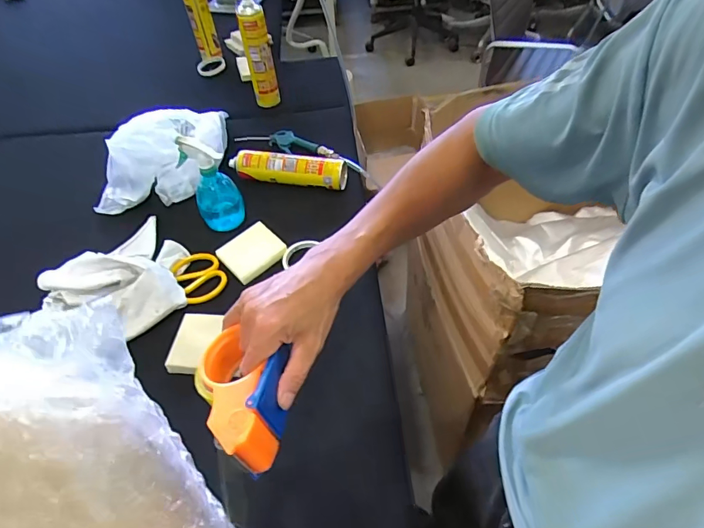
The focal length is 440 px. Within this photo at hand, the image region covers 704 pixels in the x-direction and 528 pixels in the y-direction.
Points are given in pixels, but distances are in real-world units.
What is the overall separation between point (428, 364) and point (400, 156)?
103.8 centimetres

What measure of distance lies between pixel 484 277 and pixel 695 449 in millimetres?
499

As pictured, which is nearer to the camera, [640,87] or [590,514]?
[640,87]

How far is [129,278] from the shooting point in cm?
78.5

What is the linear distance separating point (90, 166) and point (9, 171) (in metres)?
0.20

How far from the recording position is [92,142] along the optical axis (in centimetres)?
116.7

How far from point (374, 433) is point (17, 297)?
97.4 centimetres

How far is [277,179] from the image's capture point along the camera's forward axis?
3.217ft

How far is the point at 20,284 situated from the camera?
3.536 feet

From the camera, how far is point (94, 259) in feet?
2.73

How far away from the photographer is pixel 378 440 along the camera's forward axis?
0.62 meters

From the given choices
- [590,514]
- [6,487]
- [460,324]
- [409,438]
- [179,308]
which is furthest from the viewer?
[409,438]

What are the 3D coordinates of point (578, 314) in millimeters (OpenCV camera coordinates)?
(348, 78, 681)

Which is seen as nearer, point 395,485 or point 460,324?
point 395,485

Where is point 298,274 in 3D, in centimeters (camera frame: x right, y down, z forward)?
(-5.3, 1.0, 44.0)

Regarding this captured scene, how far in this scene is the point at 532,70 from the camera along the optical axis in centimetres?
182.7

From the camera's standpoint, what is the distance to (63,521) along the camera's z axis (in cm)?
22.6

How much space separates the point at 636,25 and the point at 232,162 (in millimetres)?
853

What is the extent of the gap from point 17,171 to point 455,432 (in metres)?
1.32

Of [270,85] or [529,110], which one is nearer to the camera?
[529,110]

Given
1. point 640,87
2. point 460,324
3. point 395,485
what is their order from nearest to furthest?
point 640,87 < point 395,485 < point 460,324

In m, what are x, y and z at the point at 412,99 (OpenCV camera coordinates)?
(0.312, -0.845, 2.280)

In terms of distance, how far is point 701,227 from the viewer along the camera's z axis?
0.22 meters
